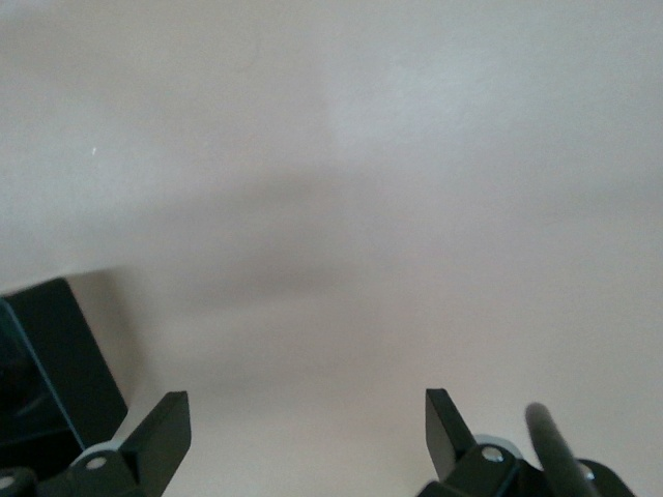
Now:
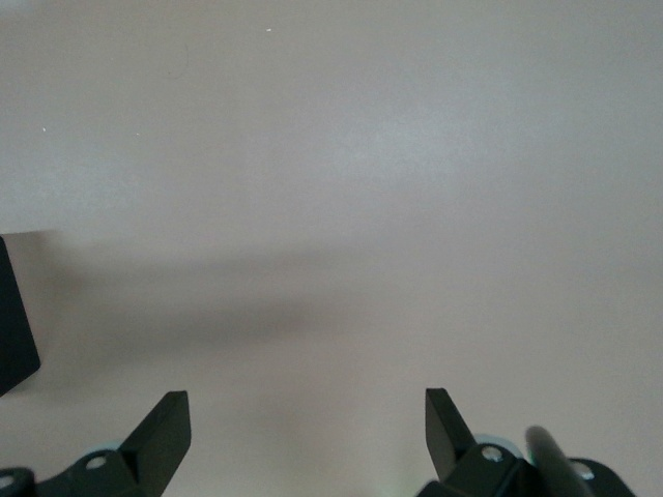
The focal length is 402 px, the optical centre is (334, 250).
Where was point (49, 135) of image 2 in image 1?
[100, 157]
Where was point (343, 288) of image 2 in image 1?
[464, 302]
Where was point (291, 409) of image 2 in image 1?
[408, 435]
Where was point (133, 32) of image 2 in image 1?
[186, 16]
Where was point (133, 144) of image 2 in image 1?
[201, 158]
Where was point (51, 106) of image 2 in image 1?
[98, 121]
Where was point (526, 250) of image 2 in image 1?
out of view
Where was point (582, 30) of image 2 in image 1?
out of view
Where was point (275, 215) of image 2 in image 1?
[380, 227]
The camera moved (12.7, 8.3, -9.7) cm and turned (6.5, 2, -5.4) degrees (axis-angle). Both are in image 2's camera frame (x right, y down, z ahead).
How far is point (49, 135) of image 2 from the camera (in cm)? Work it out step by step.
In image 1: (100, 157)
Lens distortion: small
Without the rotation = (100, 157) rotated by (-6.5, -2, 5.4) degrees = (94, 181)
Disparity in y = 181 - 135 = 46 px
Pixels from centre = 181 - 250 = -69 px
Depth = (focal length * move down - pixels from centre * move ahead) / disparity = (402 * 8.3 - (-69) * (-9.7)) / 46 = (3336.6 - 669.3) / 46 = 2667.3 / 46 = 58.0 cm
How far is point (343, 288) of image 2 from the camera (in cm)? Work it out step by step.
In image 1: (464, 302)
Lens distortion: small
Without the rotation = (464, 302) rotated by (-6.5, -2, 5.4) degrees = (444, 360)
Disparity in x = 444 - 343 = 101 px
Pixels from centre = 444 - 334 = 110 px
Depth = (focal length * move right - pixels from centre * move ahead) / disparity = (402 * 12.7 - 110 * (-9.7)) / 101 = (5105.4 - (-1067)) / 101 = 6172.4 / 101 = 61.1 cm
